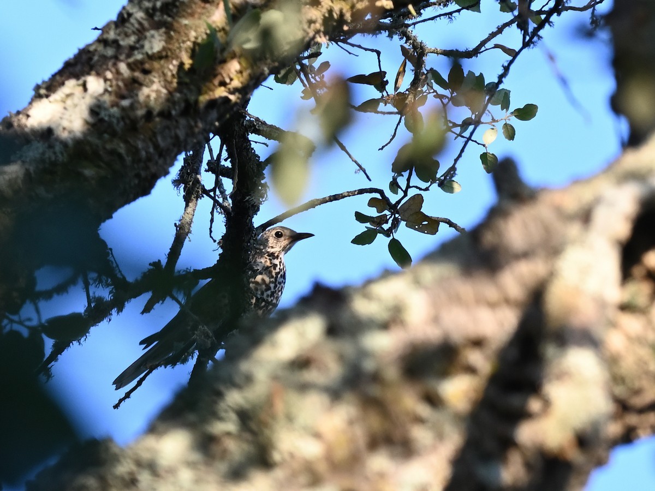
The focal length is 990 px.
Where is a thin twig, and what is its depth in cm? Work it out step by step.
Position in the image: (322, 202)
Endpoints: (255, 229), (381, 190)
Size in the image = √((381 - 255)² + (229 - 190)²) = 132 px
Actual size ≈ 15.2 cm
Distance = focal length · actual size / size in the image = 990 · 15.2 / 132 = 114.0 cm
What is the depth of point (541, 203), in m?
0.622
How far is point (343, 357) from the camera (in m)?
0.606
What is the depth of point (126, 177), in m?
0.729
